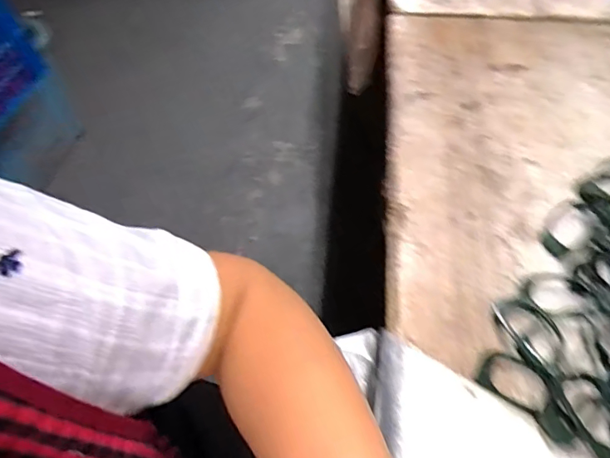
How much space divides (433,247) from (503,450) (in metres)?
0.198

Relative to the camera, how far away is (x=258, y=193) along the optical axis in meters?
1.681

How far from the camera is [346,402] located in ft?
0.922

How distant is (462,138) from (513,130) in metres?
0.063

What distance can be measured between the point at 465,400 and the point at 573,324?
0.130 m

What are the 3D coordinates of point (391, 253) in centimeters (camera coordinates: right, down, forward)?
(8.9, 2.5, 50.0)

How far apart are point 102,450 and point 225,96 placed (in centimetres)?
175.8

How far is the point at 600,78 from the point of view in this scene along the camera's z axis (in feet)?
2.022

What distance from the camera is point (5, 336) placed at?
0.638 feet

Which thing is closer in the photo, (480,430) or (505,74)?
(480,430)

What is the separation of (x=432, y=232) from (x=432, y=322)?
10.1cm

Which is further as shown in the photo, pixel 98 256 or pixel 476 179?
pixel 476 179

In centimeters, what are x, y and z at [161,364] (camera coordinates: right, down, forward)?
(-7.6, 7.2, 26.6)

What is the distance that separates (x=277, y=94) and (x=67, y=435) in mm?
1805

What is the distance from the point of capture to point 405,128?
0.589 meters

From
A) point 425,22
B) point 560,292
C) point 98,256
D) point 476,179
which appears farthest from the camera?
point 425,22

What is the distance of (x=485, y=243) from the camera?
499 mm

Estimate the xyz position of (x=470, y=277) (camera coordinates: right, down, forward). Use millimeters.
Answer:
(166, 48, 482)

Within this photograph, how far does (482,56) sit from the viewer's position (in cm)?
65.3

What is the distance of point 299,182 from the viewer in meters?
1.671

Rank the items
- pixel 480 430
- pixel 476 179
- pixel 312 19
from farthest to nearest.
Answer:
pixel 312 19 → pixel 476 179 → pixel 480 430

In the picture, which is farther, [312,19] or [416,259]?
[312,19]

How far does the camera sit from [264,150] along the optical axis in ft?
5.719
